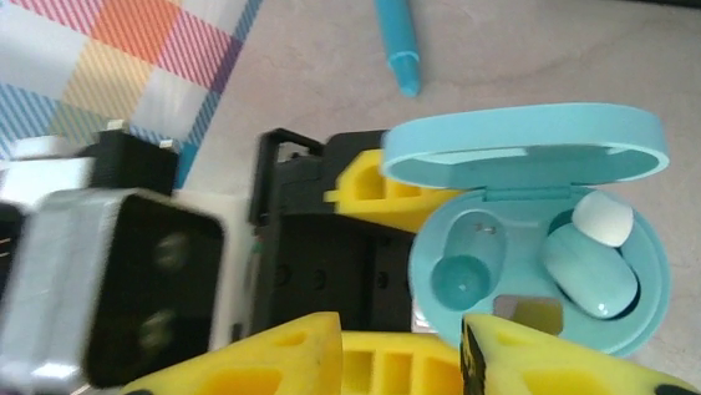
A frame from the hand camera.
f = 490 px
Hit the lid from its right side, as seen in the image: would it move toward the picture's middle?
yes
Should a rope on the white earbud near (602, 217) be pulled leftwards to centre it in the frame?
yes
The lid lands on which side, right or left, if the image is flipped side-to-side?
left
